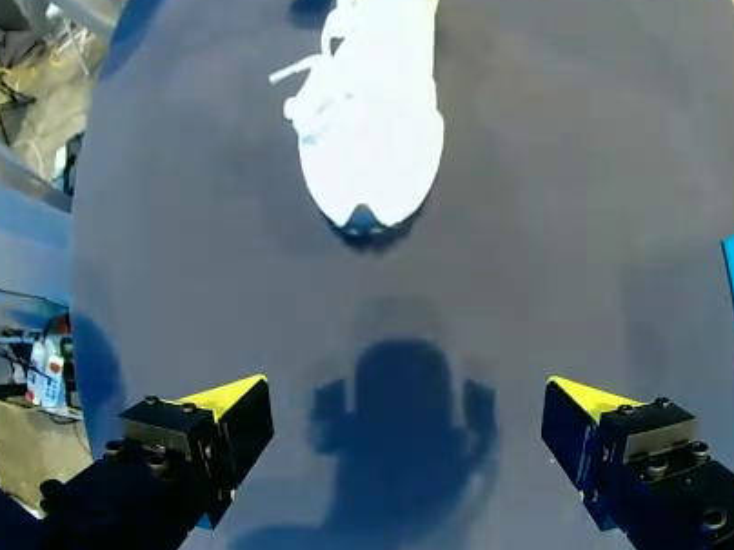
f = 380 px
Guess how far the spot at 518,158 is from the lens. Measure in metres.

~0.280 metres

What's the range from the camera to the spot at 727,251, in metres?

~0.243 metres

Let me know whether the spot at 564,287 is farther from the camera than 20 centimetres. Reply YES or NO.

YES

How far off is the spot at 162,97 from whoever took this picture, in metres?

~0.322 metres

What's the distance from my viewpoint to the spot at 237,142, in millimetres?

~304 millimetres

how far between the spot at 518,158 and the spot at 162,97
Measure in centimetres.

~35.0 centimetres

